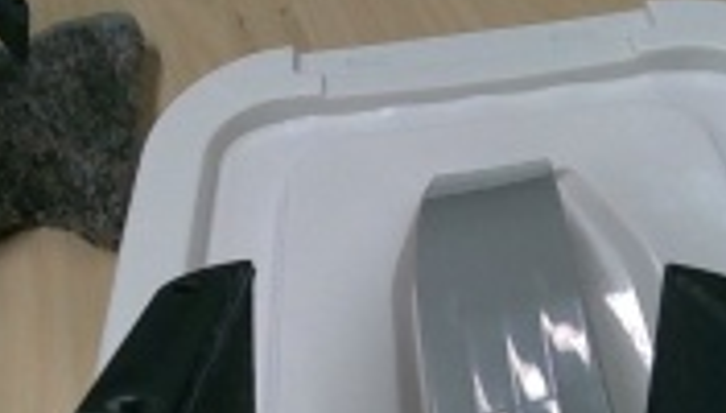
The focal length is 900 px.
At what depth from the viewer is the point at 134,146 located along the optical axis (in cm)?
41.0

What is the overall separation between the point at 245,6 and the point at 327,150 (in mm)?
283

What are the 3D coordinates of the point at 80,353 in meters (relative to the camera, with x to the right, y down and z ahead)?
(-0.110, 0.058, 0.349)

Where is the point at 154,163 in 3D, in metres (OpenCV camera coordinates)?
(-0.051, -0.010, 0.222)

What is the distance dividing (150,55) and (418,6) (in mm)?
144

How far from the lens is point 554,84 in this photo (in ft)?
0.795

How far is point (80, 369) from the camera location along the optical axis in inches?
13.52

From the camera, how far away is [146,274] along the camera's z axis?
0.199m

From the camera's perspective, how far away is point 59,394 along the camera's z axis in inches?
13.24

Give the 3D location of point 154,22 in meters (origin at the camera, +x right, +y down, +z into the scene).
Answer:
(-0.114, -0.100, 0.501)

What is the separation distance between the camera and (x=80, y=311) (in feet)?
1.192

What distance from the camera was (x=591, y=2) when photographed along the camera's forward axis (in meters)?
0.466

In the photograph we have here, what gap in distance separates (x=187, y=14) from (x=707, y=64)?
33.1 cm

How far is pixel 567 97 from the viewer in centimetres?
24.3

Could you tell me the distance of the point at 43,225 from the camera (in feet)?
1.310

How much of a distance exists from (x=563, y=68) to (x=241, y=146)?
87 mm

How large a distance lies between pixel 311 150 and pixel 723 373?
0.166 metres
